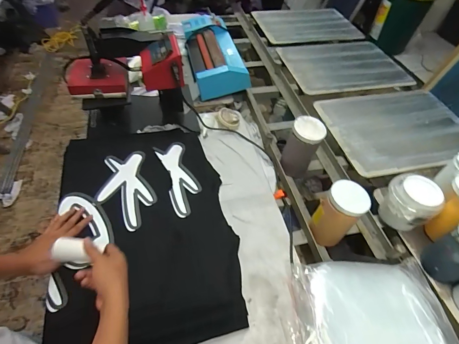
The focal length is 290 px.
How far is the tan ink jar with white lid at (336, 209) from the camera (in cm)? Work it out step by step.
Endpoints: (364, 188), (315, 239)
Physical size ≈ 18.1 cm
Size in the image = sqrt((364 - 315)^2 + (239 - 188)^2) = 71 px
Distance from the camera = focal length * physical size / size in the image = 290 * 18.1 / 71 = 73.9 cm
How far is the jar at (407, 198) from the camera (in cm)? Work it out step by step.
Endpoints: (380, 202), (444, 202)
Physical size ≈ 17.6 cm
Size in the image = 444 - 380 = 64 px
Distance from the camera = focal length * physical size / size in the image = 290 * 17.6 / 64 = 79.8 cm
